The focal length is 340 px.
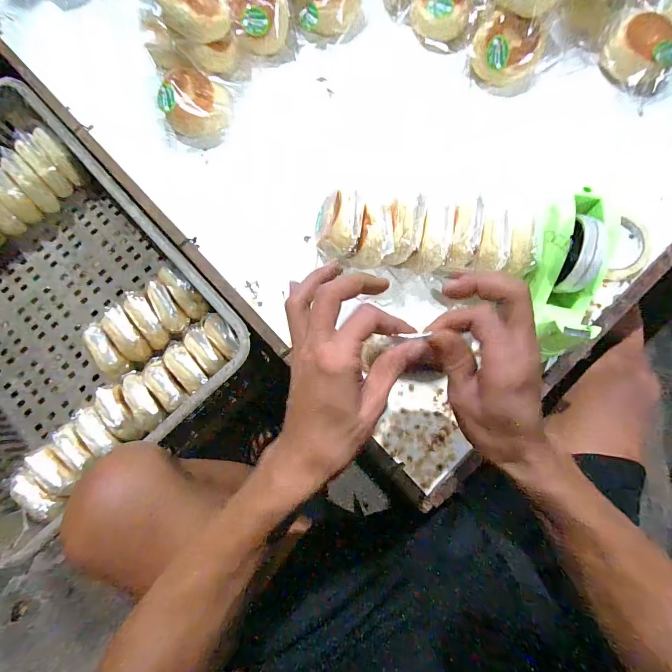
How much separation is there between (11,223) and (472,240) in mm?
768

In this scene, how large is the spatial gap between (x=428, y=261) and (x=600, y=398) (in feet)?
1.037

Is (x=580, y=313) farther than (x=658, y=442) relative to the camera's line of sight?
No

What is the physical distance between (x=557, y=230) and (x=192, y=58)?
0.517 m

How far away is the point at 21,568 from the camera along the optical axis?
16.74 inches

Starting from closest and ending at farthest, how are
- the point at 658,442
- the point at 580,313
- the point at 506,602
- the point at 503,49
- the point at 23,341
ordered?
1. the point at 506,602
2. the point at 580,313
3. the point at 503,49
4. the point at 23,341
5. the point at 658,442

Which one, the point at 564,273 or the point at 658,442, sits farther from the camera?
the point at 658,442

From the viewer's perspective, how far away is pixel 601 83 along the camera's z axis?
1.676 ft

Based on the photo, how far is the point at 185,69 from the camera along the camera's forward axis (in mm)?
461

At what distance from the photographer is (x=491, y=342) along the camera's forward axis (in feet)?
0.705

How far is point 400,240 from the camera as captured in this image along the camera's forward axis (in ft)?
1.305

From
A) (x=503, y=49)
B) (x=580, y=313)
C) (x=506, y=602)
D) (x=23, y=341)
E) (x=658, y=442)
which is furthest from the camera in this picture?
(x=658, y=442)

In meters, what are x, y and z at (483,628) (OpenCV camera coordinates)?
(0.147, 0.292, 0.338)

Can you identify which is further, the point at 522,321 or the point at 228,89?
the point at 228,89

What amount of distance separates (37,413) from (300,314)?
23.62 inches

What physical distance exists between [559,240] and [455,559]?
14.79 inches

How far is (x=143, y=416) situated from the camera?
48.2 centimetres

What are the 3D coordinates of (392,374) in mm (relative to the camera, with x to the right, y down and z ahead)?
(39, 27, 233)

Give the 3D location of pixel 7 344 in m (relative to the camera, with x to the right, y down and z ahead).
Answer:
(-0.592, 0.015, 0.611)

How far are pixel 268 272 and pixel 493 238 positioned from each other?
11.41 inches

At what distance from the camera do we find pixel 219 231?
0.486m

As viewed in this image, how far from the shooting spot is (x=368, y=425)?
22.2 centimetres

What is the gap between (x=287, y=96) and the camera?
500 mm
